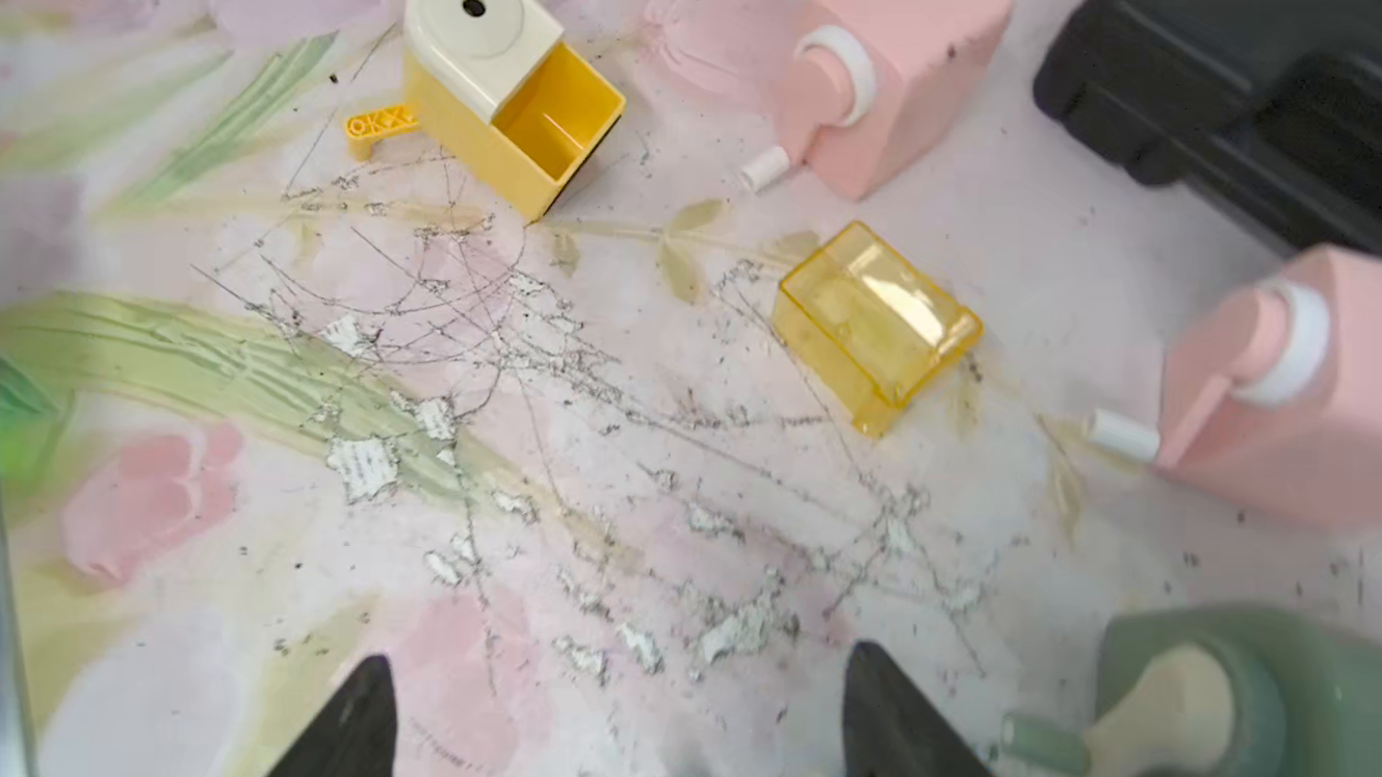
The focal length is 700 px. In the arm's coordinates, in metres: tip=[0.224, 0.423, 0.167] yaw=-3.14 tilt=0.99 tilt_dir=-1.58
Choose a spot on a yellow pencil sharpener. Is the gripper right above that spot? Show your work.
Yellow pencil sharpener: at (507, 101)
Spot straight below the gripper: (608, 709)
Gap right in the image ≈ -0.039 m
Gap up in the image ≈ 0.182 m
Image right, in the arm's axes = (cos(yaw), sin(yaw)) = (cos(-3.14), sin(-3.14)) = (-1.000, -0.002)
Image up, in the arm's axes = (-sin(yaw), cos(yaw)) = (0.002, -1.000)
Move = gap right × image right + gap up × image up = -0.039 × (-1.000, -0.002) + 0.182 × (0.002, -1.000) = (0.039, -0.182) m
Goal = tip + move = (0.224, 0.423) + (0.039, -0.182) = (0.263, 0.241) m
Length of the move = √(0.039² + (-0.182)²) = 0.186 m
Lined up (within 0.02 m)? 0.186 ≥ 0.02, so no
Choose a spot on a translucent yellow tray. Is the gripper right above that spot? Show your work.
Translucent yellow tray: at (877, 322)
Spot straight below the gripper: (608, 709)
Gap right in the image ≈ 0.094 m
Gap up in the image ≈ 0.112 m
Image right, in the arm's axes = (cos(yaw), sin(yaw)) = (cos(-3.14), sin(-3.14)) = (-1.000, -0.002)
Image up, in the arm's axes = (-sin(yaw), cos(yaw)) = (0.002, -1.000)
Move = gap right × image right + gap up × image up = 0.094 × (-1.000, -0.002) + 0.112 × (0.002, -1.000) = (-0.094, -0.112) m
Goal = tip + move = (0.224, 0.423) + (-0.094, -0.112) = (0.130, 0.311) m
Length of the move = √((-0.094)² + (-0.112)²) = 0.146 m
Lined up (within 0.02 m)? 0.146 ≥ 0.02, so no
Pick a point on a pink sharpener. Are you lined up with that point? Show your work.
Pink sharpener: at (897, 60)
Spot straight below the gripper: (608, 709)
Gap right in the image ≈ 0.097 m
Gap up in the image ≈ 0.182 m
Image right, in the arm's axes = (cos(yaw), sin(yaw)) = (cos(-3.14), sin(-3.14)) = (-1.000, -0.002)
Image up, in the arm's axes = (-sin(yaw), cos(yaw)) = (0.002, -1.000)
Move = gap right × image right + gap up × image up = 0.097 × (-1.000, -0.002) + 0.182 × (0.002, -1.000) = (-0.097, -0.182) m
Goal = tip + move = (0.224, 0.423) + (-0.097, -0.182) = (0.127, 0.241) m
Length of the move = √((-0.097)² + (-0.182)²) = 0.206 m
Lined up (within 0.02 m)? 0.206 ≥ 0.02, so no
